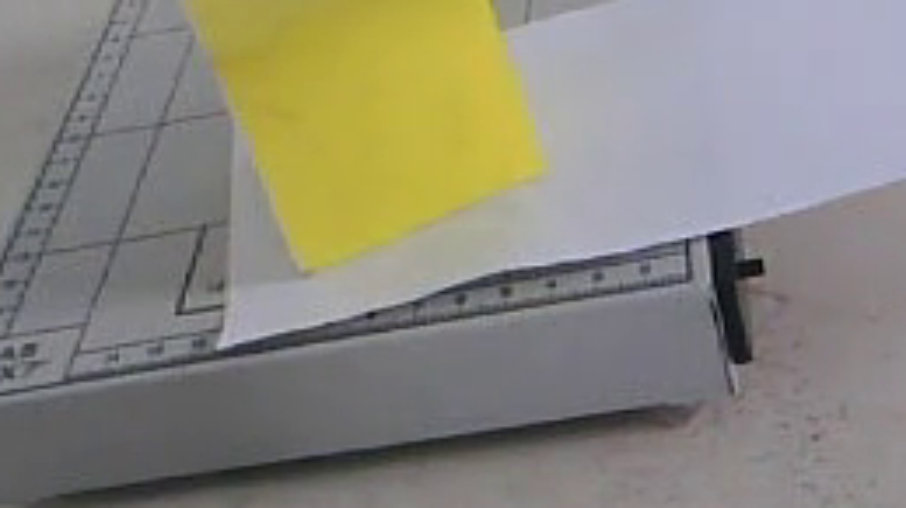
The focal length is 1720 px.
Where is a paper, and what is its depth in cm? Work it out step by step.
Pixel: (341, 12)
Endpoints: (231, 114), (491, 10)
Size in the image = √((491 - 231)² + (114 - 10)²) = 280 px
Physical size ≈ 6.0 cm
Depth = focal length · physical size / size in the image = 1720 · 6.0 / 280 = 36.9 cm
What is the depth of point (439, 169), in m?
0.386
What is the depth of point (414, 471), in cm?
38.8
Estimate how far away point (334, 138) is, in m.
0.373
